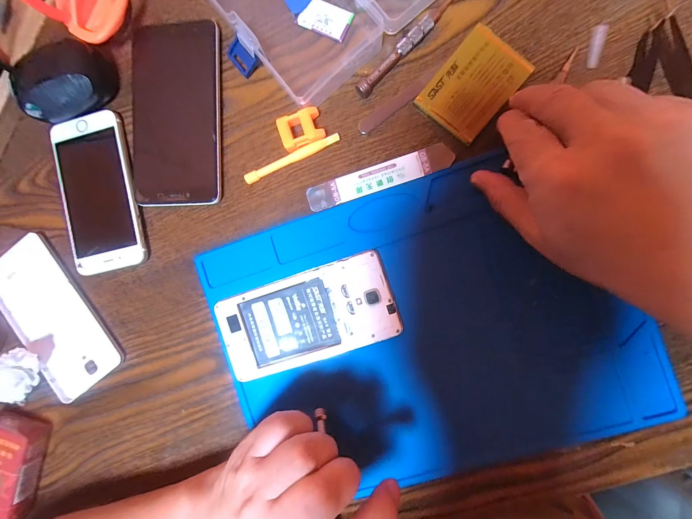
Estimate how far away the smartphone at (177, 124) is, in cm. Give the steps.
Edge pixels: (175, 23), (178, 205)
Actual span parallel to the image plane ~ 15.3 cm
Span in the image = sqrt((178 - 175)**2 + (205 - 23)**2) = 182 px
Focal length ~ 290 px
Depth = focal length * actual span / span in the image = 290 * 15.3 / 182 = 24.4 cm
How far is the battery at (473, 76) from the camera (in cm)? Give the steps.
Edge pixels: (507, 43), (438, 124)
Actual span parallel to the image plane ~ 8.1 cm
Span in the image = sqrt((507 - 438)**2 + (124 - 43)**2) = 106 px
Depth = focal length * actual span / span in the image = 290 * 8.1 / 106 = 22.2 cm
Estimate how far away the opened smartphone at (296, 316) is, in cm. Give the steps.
Edge pixels: (224, 345), (391, 290)
Actual span parallel to the image plane ~ 14.2 cm
Span in the image = sqrt((391 - 224)**2 + (345 - 290)**2) = 176 px
Depth = focal length * actual span / span in the image = 290 * 14.2 / 176 = 23.4 cm
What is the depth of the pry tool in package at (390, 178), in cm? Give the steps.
Edge pixels: (307, 202), (452, 152)
Actual span parallel to the image plane ~ 12.1 cm
Span in the image = sqrt((452 - 307)**2 + (202 - 152)**2) = 153 px
Depth = focal length * actual span / span in the image = 290 * 12.1 / 153 = 22.9 cm
